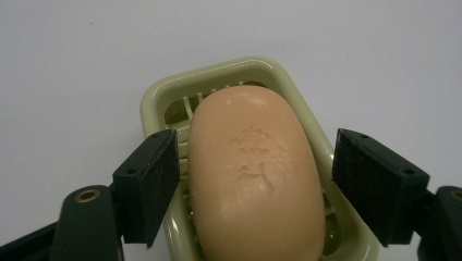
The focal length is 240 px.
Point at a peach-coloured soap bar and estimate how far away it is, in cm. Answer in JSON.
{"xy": [257, 203], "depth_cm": 7.3}
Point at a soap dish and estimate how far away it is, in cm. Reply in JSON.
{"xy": [173, 96], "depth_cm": 13.4}
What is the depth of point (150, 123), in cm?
11.9
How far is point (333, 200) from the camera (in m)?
0.108
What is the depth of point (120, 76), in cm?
17.2
